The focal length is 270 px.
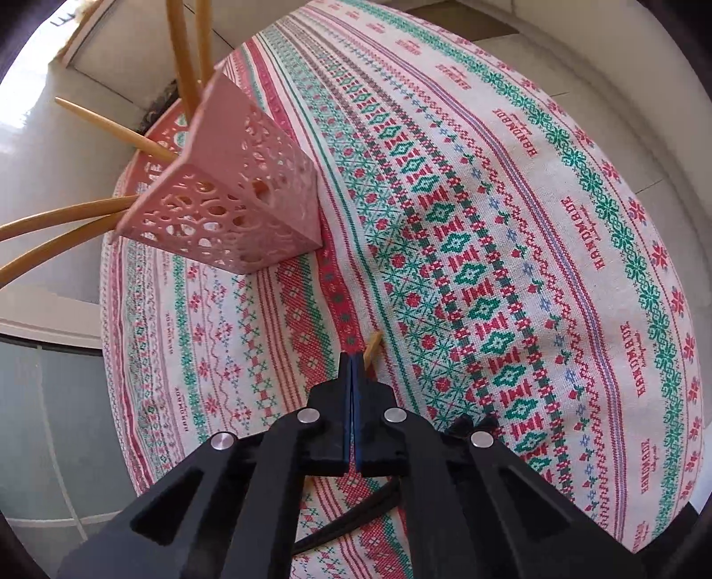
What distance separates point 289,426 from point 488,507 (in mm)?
58

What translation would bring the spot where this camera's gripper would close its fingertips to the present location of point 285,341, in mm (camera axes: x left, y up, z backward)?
(40, 9, -28)

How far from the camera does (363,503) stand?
0.384 ft

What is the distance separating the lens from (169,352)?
0.21 m

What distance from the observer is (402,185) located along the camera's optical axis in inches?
5.61

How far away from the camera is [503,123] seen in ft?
0.40

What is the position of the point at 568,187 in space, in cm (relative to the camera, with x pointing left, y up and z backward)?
(-11.6, 5.7, -10.3)

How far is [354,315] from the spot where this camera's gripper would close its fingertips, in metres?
0.03

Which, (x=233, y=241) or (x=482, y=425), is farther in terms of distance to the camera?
(x=233, y=241)

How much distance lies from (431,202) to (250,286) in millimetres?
126

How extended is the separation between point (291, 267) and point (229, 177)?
8.2cm

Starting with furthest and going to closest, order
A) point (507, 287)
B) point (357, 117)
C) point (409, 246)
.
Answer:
point (357, 117) → point (409, 246) → point (507, 287)

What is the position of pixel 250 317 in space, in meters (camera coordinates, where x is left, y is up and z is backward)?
(0.066, -0.014, -0.171)

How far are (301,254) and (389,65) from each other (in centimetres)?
17.9

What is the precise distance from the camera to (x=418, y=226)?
136 mm

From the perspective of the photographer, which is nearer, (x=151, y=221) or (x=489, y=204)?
(x=151, y=221)

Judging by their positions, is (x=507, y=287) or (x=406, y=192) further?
(x=406, y=192)

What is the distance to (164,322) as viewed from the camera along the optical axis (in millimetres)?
219

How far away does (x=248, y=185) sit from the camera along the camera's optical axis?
10.0 centimetres

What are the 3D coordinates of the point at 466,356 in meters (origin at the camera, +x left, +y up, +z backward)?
(-0.053, -0.028, -0.117)

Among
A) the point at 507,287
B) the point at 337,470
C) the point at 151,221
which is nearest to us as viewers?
the point at 337,470

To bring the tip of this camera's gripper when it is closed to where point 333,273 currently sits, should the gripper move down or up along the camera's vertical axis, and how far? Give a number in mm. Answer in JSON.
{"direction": "up", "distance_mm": 49}

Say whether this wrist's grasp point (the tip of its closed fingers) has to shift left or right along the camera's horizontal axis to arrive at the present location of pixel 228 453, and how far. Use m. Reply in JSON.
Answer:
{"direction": "left", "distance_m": 0.034}

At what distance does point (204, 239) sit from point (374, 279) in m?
0.09

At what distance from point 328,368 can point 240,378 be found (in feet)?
0.23

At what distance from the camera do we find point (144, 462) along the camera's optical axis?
0.21m

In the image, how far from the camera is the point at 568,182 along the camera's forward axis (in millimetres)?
103
